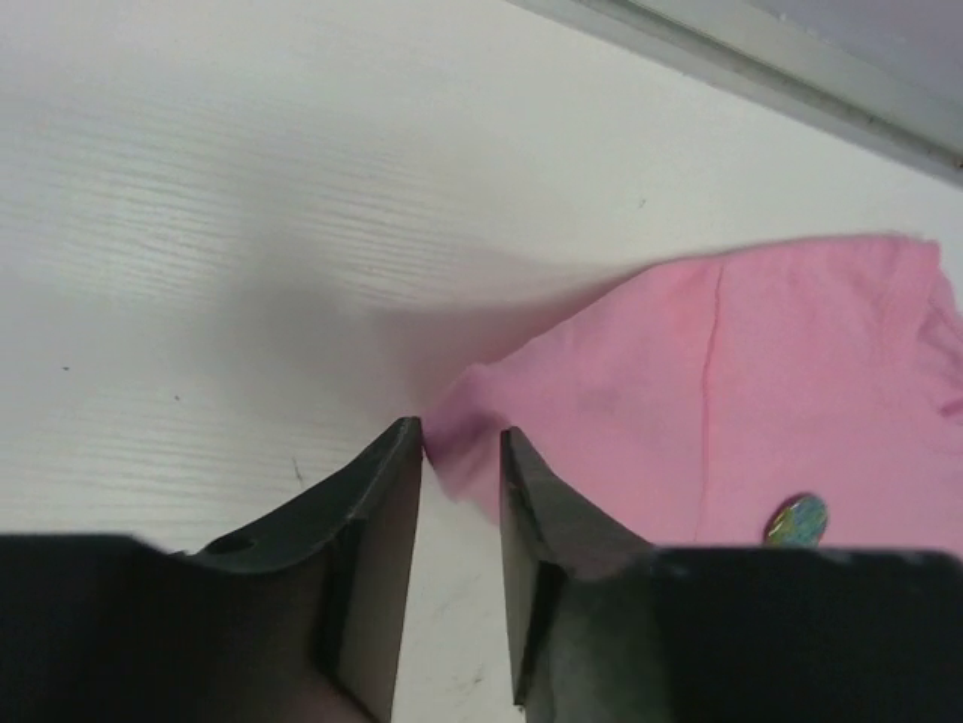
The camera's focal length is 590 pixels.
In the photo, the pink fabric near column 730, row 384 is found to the right of the gripper.
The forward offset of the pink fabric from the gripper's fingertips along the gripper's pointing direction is 95 mm.
